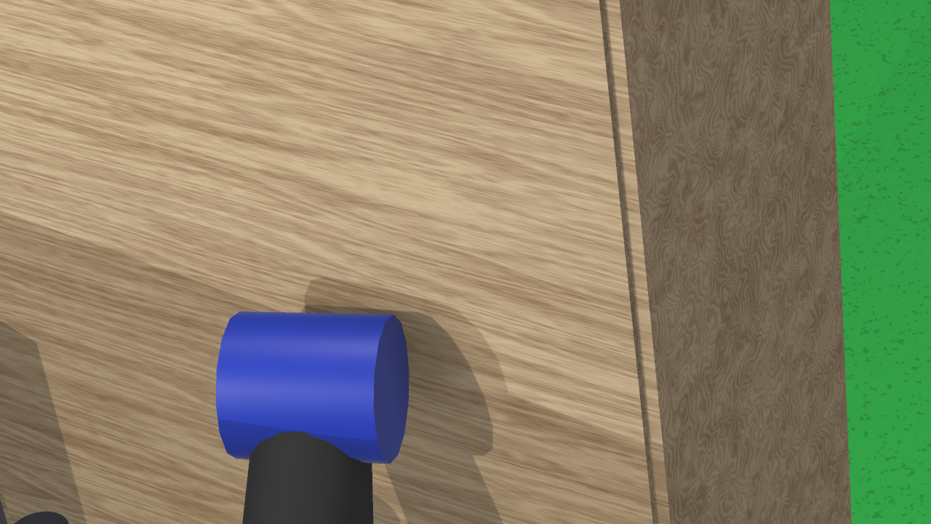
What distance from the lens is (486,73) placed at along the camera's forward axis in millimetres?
1194

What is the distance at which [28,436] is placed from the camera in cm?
157.6

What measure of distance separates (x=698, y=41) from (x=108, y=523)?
558 mm

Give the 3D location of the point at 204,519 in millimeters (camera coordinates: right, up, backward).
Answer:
(-151, -149, -1527)

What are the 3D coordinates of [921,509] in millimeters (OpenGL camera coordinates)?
(465, -252, -2689)

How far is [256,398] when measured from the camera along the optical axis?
1.281 m

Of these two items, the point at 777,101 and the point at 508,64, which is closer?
the point at 508,64

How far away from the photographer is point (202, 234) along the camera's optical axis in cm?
137.3

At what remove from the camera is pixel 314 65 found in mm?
1252

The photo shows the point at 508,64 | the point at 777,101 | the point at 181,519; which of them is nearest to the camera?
the point at 508,64

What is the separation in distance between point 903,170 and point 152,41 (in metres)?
1.973

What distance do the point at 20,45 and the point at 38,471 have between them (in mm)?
333

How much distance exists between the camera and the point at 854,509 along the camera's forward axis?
270.1 centimetres

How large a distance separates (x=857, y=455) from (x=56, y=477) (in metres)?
1.351

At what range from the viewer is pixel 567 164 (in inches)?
47.24

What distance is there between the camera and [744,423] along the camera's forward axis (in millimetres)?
1366

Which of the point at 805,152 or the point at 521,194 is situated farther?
the point at 805,152

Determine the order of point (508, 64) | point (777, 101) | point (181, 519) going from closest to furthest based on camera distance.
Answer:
point (508, 64) → point (777, 101) → point (181, 519)

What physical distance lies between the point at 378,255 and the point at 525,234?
0.320ft

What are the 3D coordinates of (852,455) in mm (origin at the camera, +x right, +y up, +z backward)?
(406, -203, -2766)

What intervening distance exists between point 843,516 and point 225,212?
42.3 cm

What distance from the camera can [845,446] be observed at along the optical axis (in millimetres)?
1506

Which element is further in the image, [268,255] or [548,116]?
[268,255]
